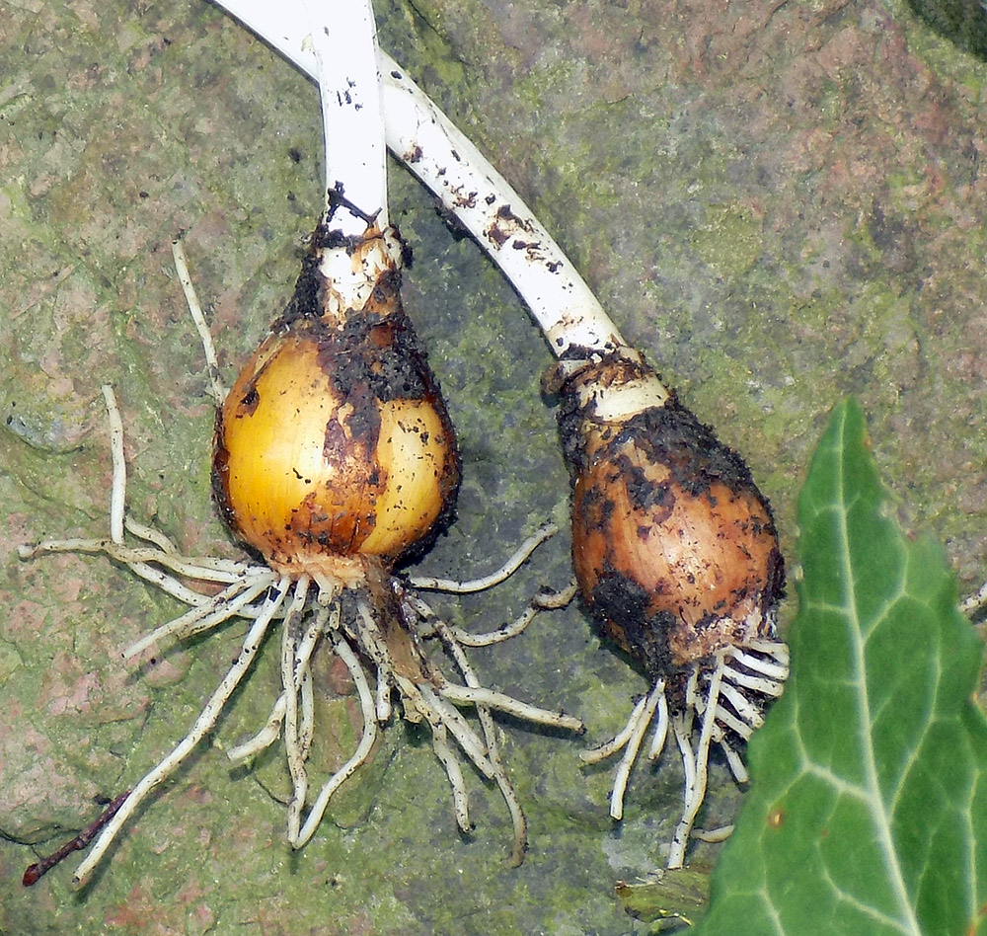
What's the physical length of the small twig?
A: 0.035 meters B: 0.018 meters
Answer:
B
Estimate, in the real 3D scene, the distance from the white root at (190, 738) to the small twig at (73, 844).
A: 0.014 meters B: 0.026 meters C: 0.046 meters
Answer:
B
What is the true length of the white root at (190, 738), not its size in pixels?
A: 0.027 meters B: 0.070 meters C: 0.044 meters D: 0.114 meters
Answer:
C
